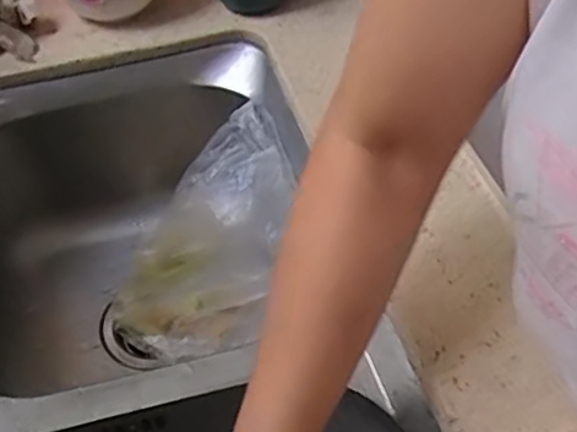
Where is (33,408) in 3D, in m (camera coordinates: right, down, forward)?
(-0.179, 0.135, 0.476)

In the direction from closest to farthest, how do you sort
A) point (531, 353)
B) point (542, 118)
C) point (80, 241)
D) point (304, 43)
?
point (542, 118) < point (531, 353) < point (304, 43) < point (80, 241)

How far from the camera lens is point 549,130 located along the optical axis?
257 millimetres

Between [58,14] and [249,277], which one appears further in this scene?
[58,14]

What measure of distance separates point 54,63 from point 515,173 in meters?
0.527

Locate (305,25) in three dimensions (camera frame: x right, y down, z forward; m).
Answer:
(0.015, -0.186, 0.718)

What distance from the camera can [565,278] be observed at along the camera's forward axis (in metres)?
0.285

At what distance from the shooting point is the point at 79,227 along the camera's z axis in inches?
30.84

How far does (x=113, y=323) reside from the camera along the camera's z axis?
0.720 metres

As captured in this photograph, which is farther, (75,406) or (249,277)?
(249,277)

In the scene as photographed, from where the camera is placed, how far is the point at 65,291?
0.747 metres

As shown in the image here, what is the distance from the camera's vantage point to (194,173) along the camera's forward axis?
668 mm

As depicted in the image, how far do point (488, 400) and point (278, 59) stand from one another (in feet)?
1.257

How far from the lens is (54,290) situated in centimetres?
74.8

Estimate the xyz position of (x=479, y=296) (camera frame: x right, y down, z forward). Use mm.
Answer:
(131, 57, 498)

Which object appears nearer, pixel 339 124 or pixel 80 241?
pixel 339 124

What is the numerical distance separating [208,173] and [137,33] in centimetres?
17.2

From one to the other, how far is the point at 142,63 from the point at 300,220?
39.2 cm

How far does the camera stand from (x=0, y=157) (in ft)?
2.293

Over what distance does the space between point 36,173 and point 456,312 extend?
0.462 meters

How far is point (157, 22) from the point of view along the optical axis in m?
0.734

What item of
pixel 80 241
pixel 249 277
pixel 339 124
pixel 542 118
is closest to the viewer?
pixel 542 118

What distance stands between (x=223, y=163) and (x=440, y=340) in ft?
0.895
